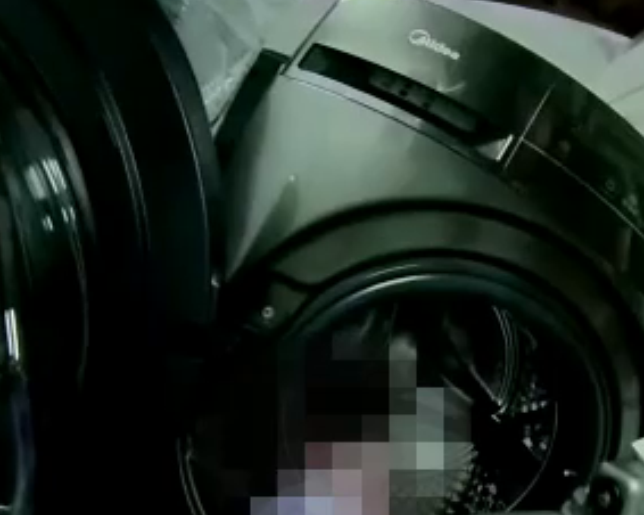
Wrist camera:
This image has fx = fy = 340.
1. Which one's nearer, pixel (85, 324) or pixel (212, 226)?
pixel (85, 324)
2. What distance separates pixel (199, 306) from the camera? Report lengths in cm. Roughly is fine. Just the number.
24
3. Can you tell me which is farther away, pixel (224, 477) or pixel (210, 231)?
pixel (224, 477)
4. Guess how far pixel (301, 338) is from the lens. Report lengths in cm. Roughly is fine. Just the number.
29
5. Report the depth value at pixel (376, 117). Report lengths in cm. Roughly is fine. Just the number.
29
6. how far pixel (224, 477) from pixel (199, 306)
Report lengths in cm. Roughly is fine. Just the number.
18
